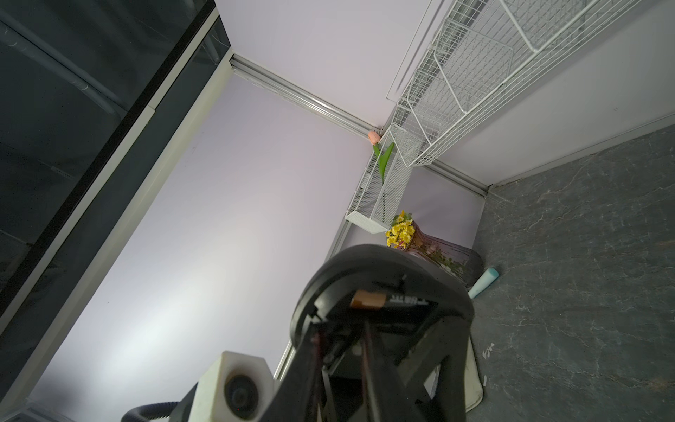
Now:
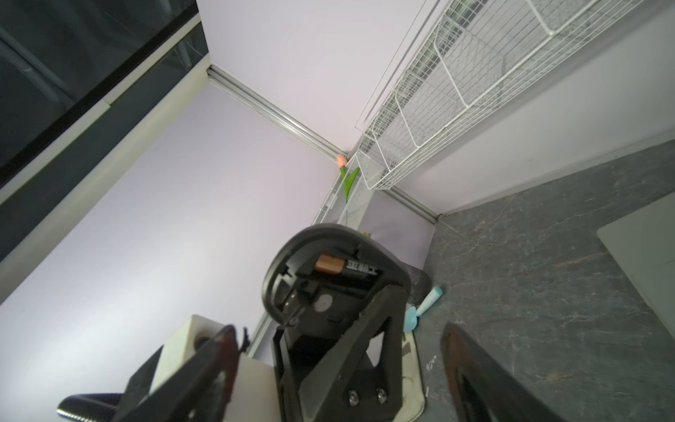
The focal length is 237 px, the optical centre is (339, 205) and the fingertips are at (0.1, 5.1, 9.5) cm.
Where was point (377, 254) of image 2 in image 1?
[428, 282]
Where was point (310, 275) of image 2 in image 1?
[345, 315]
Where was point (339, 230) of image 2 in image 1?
[378, 260]
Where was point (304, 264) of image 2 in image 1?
[336, 306]
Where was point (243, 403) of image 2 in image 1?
out of view
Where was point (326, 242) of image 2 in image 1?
[362, 276]
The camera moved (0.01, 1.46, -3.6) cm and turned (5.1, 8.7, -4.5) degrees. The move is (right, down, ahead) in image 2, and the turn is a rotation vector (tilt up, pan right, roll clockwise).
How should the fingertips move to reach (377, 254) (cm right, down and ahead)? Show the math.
Same point in image 1: (428, 282)
Lens distortion: small
Corrected for the turn = (428, 282) rotated by (-5.1, -8.7, 4.5) degrees = (384, 308)
Parallax in y = 308 − 254 = 54 px
Pixels from centre = 308 − 205 = 103 px
Depth = (focal length × move down − pixels from centre × move ahead) / parallax = (237 × 1.46 − 103 × (-3.6)) / 54 = (346.02 − (-370.8)) / 54 = 716.82 / 54 = 13.3 cm
Right of the camera ≈ 2.2 cm
Down from the camera ≈ 2.6 cm
Offset = (right, down, depth) − fingertips = (2.2, 2.6, 13.3) − (0.1, 5.1, 9.5) = (2.1, -2.5, 3.8) cm
Between the fingers? no
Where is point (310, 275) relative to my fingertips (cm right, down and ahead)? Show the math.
Same point in image 1: (345, 315)
Lens distortion: small
Corrected for the turn = (345, 315) rotated by (-5.1, -8.7, 4.5) degrees = (298, 342)
Parallax in y = 342 − 275 = 67 px
Pixels from centre = 342 − 205 = 137 px
Depth = (focal length × move down − pixels from centre × move ahead) / parallax = (237 × 1.46 − 137 × (-3.6)) / 67 = (346.02 − (-493.2)) / 67 = 839.22 / 67 = 12.5 cm
Right of the camera ≈ -1.5 cm
Down from the camera ≈ 3.5 cm
Offset = (right, down, depth) − fingertips = (-1.5, 3.5, 12.5) − (0.1, 5.1, 9.5) = (-1.6, -1.6, 3.0) cm
Between the fingers? no
